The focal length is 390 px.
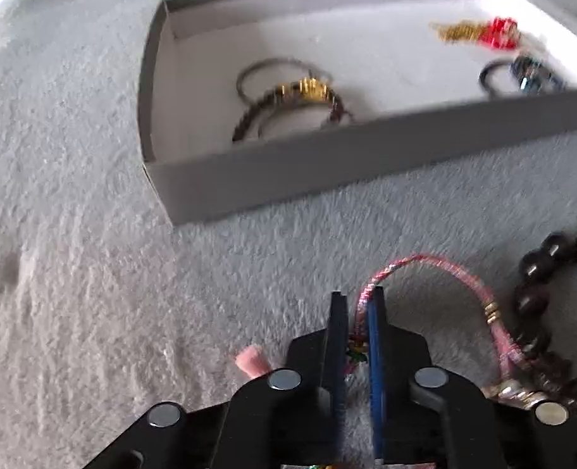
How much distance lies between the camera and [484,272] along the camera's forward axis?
0.134 metres

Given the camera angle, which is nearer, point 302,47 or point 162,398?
point 162,398

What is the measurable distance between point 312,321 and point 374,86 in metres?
0.142

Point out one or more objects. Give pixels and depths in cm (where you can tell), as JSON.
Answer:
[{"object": "pink cord bracelet", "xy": [441, 261]}, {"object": "grey tray", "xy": [391, 163], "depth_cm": 15.9}]

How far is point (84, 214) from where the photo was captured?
0.169m

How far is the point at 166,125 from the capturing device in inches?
7.13

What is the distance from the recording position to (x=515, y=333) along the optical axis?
11.5cm

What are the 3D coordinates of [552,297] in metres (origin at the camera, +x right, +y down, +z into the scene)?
(0.099, 0.026, 0.123)

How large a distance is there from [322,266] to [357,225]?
0.023 meters

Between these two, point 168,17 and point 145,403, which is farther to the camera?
point 168,17

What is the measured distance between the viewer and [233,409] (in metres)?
0.073

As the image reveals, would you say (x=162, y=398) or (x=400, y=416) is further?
(x=162, y=398)

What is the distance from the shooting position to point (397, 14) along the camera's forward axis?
0.866 ft

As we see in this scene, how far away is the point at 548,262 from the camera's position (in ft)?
0.405

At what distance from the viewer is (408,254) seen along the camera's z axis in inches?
5.61

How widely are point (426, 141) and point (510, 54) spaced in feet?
0.499

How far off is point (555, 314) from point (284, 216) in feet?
0.373

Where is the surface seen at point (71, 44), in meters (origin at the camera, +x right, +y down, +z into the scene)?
(-0.209, -0.165, 0.287)
